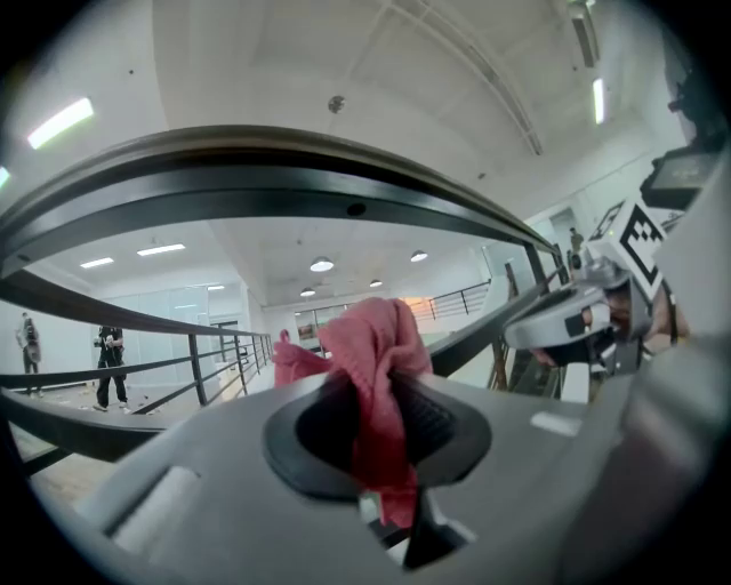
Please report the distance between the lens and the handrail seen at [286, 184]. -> ~113 mm
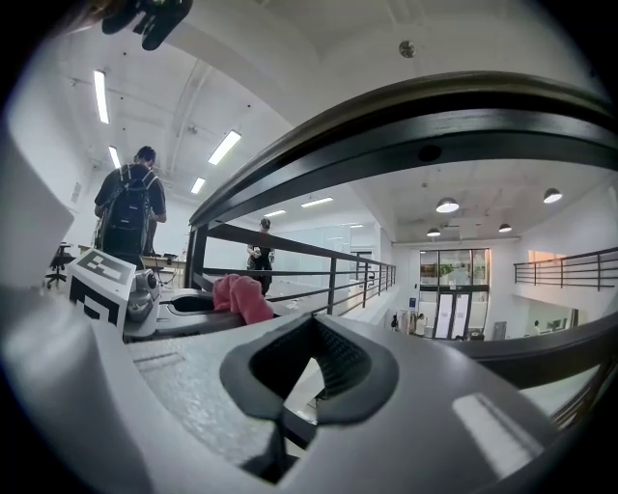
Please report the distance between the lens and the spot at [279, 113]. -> ~1002 mm
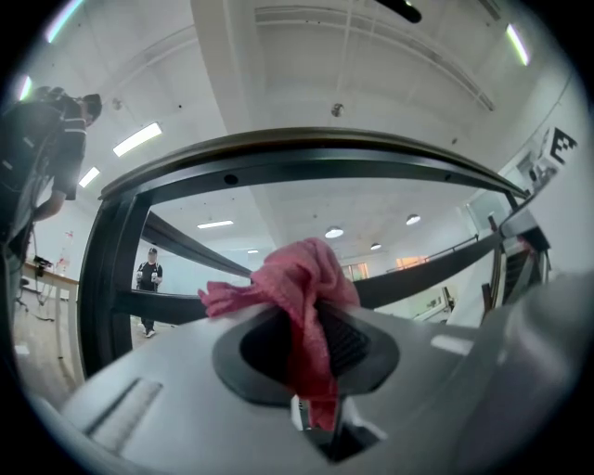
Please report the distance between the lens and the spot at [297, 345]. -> ~93 mm
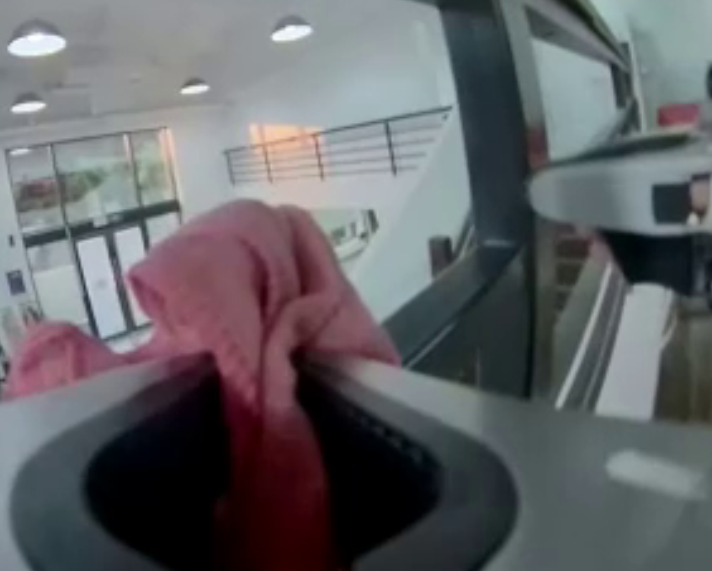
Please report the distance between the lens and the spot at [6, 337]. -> ~4725 mm
